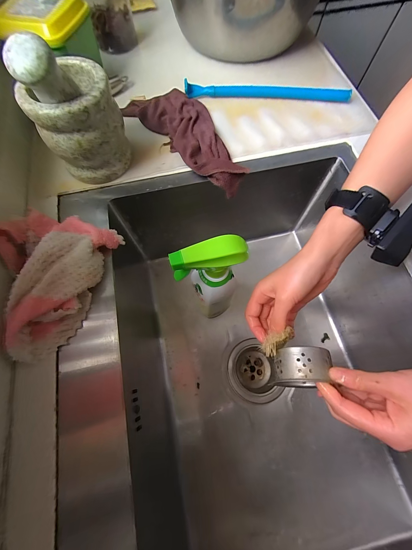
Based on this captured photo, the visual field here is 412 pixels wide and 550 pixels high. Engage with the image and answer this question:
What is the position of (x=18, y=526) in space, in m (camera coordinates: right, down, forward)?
(-0.167, 0.224, 0.204)

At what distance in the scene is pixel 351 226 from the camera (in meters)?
0.253

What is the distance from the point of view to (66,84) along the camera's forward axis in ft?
0.779

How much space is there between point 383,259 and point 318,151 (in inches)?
7.97

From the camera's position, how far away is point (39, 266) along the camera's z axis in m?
0.244

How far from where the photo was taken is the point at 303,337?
0.451 meters

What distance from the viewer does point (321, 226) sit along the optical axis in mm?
261

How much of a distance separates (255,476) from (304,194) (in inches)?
20.01

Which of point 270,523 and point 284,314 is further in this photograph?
point 270,523

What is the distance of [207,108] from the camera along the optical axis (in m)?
0.400

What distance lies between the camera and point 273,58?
448 millimetres

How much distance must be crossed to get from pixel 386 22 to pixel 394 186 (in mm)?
1358

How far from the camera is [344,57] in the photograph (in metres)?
1.048

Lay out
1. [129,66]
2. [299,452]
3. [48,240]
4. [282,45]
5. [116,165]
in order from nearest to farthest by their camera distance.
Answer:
1. [48,240]
2. [116,165]
3. [299,452]
4. [282,45]
5. [129,66]

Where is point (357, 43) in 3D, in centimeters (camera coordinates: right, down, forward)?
(67.2, -102.6, 101.5)

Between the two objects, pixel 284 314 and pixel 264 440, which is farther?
pixel 264 440

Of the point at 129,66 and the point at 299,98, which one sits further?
the point at 129,66

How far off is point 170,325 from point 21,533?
306mm

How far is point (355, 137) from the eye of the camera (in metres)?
0.365

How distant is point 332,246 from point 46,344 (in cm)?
33.2

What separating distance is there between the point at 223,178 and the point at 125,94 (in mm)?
273

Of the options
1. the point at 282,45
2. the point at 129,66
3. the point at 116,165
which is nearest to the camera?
the point at 116,165

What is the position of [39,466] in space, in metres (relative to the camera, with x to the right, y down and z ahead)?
(-0.161, 0.185, 0.222)
